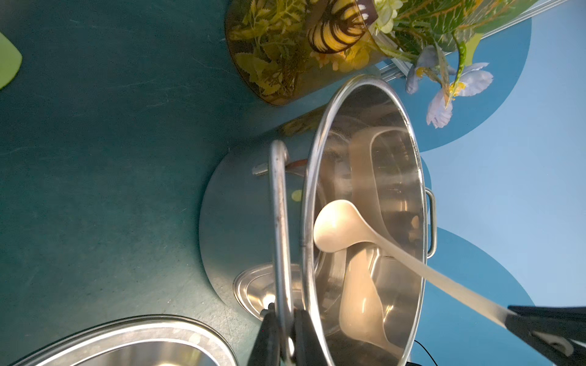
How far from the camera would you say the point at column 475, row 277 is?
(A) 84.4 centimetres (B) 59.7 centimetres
(B) 59.7 centimetres

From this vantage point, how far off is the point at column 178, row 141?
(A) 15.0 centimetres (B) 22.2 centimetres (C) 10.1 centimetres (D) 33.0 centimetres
(B) 22.2 centimetres

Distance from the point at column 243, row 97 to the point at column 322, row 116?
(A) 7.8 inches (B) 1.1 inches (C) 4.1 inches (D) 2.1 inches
(A) 7.8 inches

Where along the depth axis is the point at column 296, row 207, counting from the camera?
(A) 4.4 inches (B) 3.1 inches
(A) 4.4 inches

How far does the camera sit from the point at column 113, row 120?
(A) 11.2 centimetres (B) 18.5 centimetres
(B) 18.5 centimetres

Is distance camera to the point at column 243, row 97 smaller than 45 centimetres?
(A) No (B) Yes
(B) Yes

